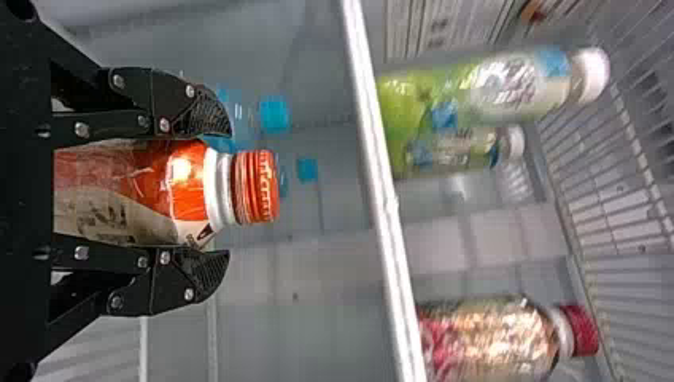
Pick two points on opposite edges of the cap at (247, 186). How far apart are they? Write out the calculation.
Physical size ≈ 2.1 cm
Edge pixels: (231, 188), (277, 184)
Apparent size = √((277 - 231)² + (188 - 184)²) = 46 px
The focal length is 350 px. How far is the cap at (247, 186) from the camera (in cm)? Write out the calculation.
Depth = focal length · physical size / apparent size = 350 · 2.1 / 46 = 16.0 cm
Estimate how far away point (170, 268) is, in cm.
13.6
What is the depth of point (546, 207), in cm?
53.2
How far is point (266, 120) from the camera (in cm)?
30.7
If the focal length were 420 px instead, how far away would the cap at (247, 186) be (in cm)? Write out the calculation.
Depth = focal length · physical size / apparent size = 420 · 2.1 / 46 = 19.2 cm
